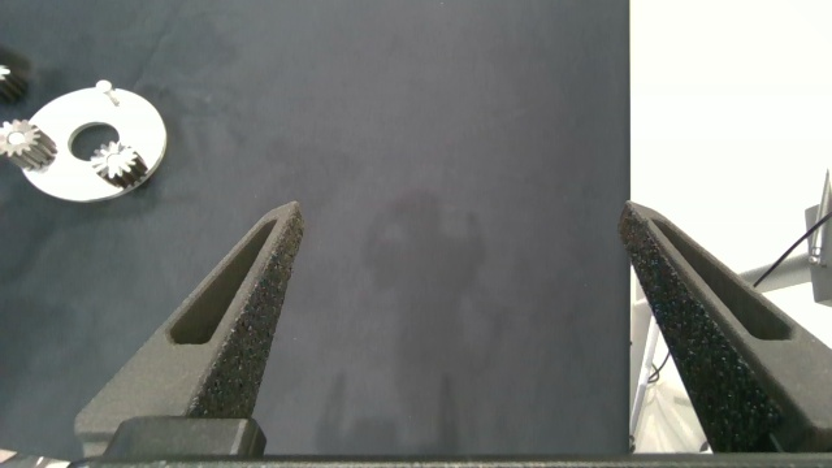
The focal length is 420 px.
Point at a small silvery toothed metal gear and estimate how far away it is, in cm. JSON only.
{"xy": [27, 147], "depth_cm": 41.5}
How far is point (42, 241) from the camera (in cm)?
42.1
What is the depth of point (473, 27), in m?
0.594
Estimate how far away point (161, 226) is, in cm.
44.1
